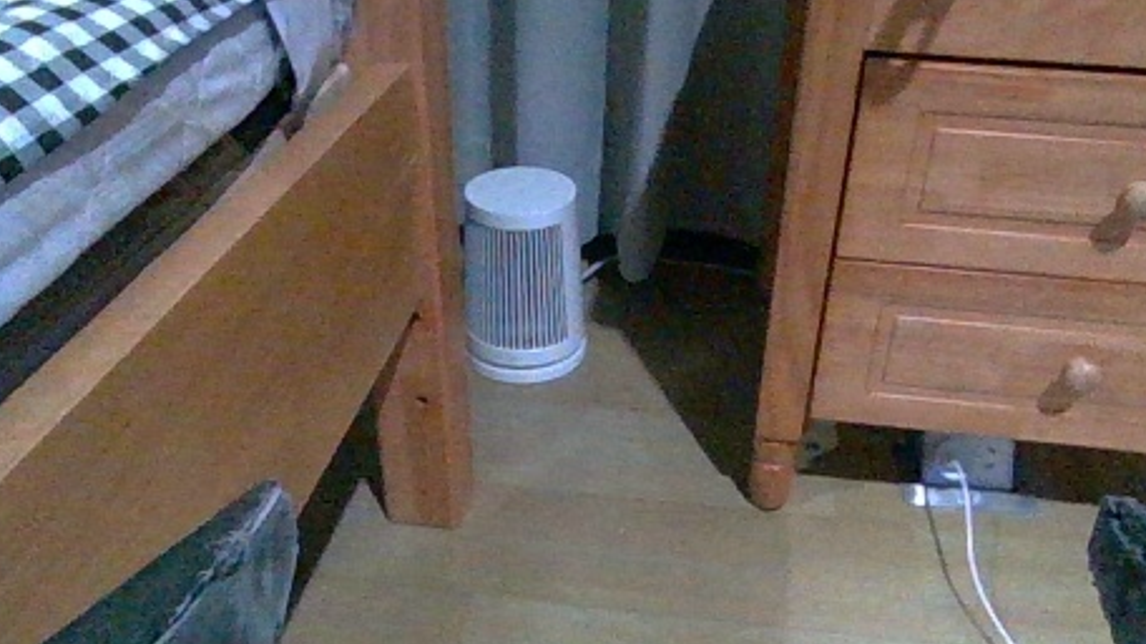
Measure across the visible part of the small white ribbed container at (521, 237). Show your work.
Actual size ≈ 20.9 cm
Edges: (518, 167), (528, 380)
Size in pixels = sqrt((528 - 518)^2 + (380 - 167)^2) = 213 px
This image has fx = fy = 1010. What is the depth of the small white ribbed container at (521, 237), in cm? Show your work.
Distance = focal length * actual size / size in pixels = 1010 * 20.9 / 213 = 99.1 cm
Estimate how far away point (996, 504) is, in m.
0.845
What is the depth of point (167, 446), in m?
0.359
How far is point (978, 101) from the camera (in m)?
0.641
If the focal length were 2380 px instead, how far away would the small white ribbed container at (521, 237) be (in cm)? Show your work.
Distance = focal length * actual size / size in pixels = 2380 * 20.9 / 213 = 233.5 cm
